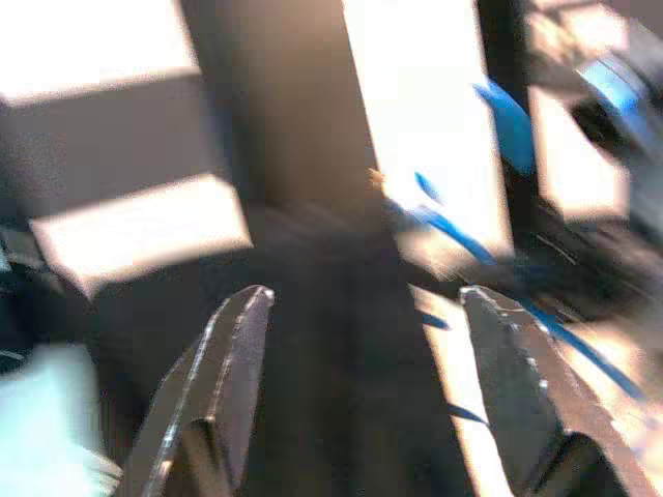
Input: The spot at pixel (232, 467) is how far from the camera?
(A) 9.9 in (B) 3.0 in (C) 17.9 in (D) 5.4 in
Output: B
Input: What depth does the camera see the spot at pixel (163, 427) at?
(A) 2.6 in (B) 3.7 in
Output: A
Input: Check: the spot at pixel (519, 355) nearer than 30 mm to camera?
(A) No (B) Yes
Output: A
